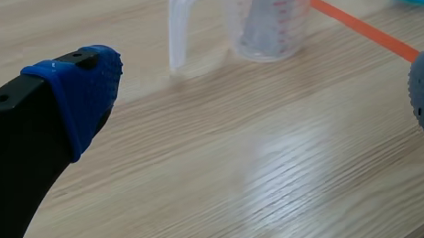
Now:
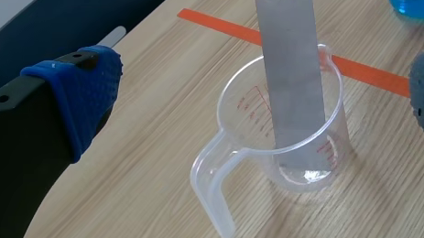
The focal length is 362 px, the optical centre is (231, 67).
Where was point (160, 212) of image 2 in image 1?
[131, 48]
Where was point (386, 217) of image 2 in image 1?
[306, 91]
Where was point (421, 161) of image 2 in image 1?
[353, 71]
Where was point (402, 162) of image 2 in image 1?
[338, 67]
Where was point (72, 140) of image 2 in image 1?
on the gripper
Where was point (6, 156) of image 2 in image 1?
on the gripper
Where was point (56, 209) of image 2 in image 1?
[49, 27]
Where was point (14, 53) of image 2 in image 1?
out of view
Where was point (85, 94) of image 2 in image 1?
on the gripper
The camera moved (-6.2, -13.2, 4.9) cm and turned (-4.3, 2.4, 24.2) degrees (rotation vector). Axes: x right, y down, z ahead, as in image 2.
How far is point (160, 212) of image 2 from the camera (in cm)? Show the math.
In image 1: (131, 48)
Lens distortion: small
With the camera's turn undone = (131, 48) rotated by (4.3, -2.4, -24.2) degrees = (110, 68)
Disparity in y = 68 - 212 = -144 px
Pixels from centre = 68 - 67 = 1 px
Depth = (focal length × move down - pixels from centre × move ahead) / disparity = (362 × (-13.2) - 1 × 4.9) / (-144) = (-4778.4 - 4.9) / (-144) = -4783.3 / (-144) = 33.2 cm
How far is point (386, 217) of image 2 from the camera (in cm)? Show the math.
In image 1: (306, 91)
Lens distortion: small
With the camera's turn undone = (306, 91) rotated by (4.3, -2.4, -24.2) degrees = (288, 35)
Disparity in y = 35 - 217 = -182 px
Pixels from centre = 35 - 67 = -32 px
Depth = (focal length × move down - pixels from centre × move ahead) / disparity = (362 × (-13.2) - (-32) × 4.9) / (-182) = (-4778.4 - (-156.8)) / (-182) = -4621.6 / (-182) = 25.4 cm
